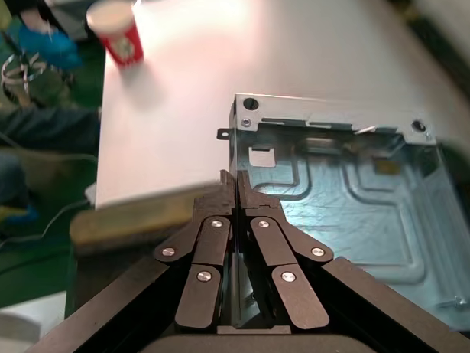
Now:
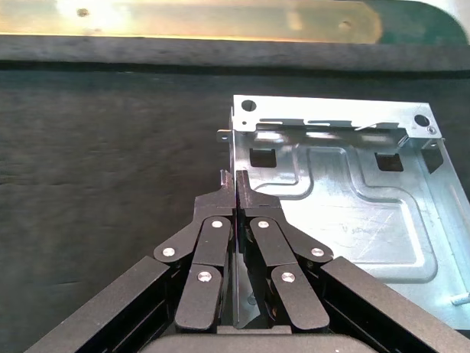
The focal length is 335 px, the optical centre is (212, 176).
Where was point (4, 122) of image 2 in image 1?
hidden
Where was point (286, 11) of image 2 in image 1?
hidden
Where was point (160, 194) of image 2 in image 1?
hidden
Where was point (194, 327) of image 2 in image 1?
on the gripper
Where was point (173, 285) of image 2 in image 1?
on the gripper
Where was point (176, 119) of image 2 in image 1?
hidden
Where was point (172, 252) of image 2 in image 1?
on the gripper
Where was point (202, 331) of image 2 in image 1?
on the gripper
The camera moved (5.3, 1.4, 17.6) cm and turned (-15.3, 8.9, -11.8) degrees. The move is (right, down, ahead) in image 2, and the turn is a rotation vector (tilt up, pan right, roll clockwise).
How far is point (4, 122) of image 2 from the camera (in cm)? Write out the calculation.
In image 1: hidden, so can't triangulate
Depth by eye ≈ 20.4 cm
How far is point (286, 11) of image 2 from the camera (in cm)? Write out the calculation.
In image 1: hidden, so can't triangulate
Depth by eye ≈ 25.3 cm
